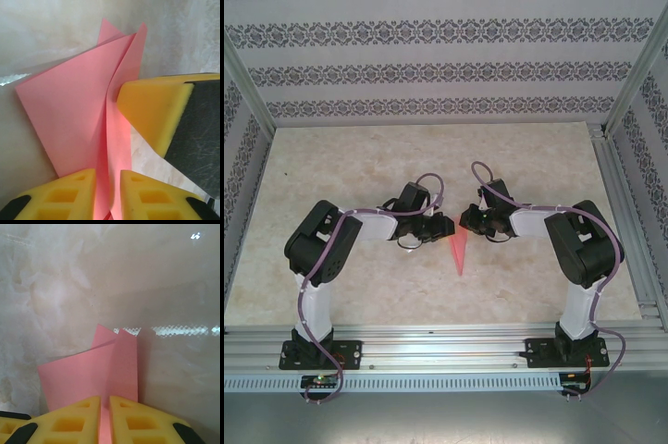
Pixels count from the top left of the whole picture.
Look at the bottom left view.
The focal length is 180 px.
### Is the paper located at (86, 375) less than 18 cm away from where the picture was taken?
yes

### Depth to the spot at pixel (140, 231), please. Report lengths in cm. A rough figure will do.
8 cm

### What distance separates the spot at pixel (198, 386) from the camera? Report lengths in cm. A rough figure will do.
7 cm

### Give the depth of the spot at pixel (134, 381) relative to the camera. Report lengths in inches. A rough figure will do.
3 in

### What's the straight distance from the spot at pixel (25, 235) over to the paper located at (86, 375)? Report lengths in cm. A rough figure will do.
10 cm

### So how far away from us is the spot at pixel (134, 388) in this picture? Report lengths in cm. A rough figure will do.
8 cm

